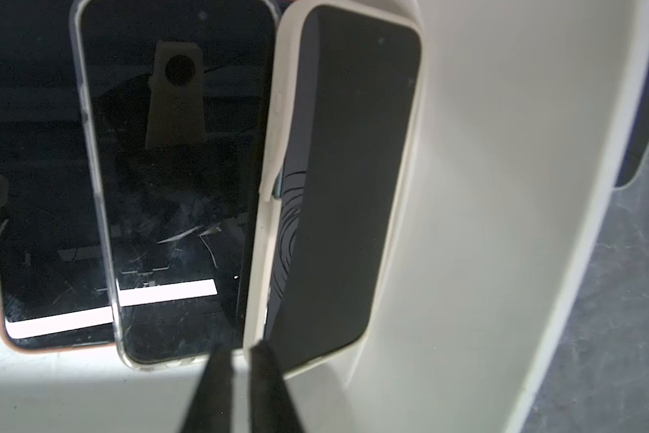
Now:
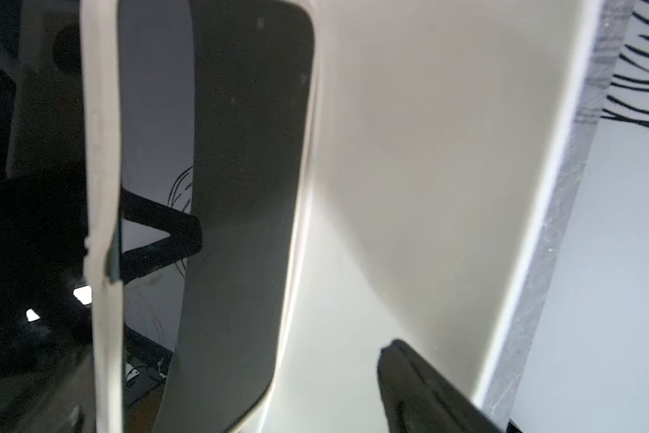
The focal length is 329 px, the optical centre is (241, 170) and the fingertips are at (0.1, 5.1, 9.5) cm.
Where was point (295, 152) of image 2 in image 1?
[404, 124]
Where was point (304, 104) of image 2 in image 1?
[411, 94]
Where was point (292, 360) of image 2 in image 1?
[385, 314]
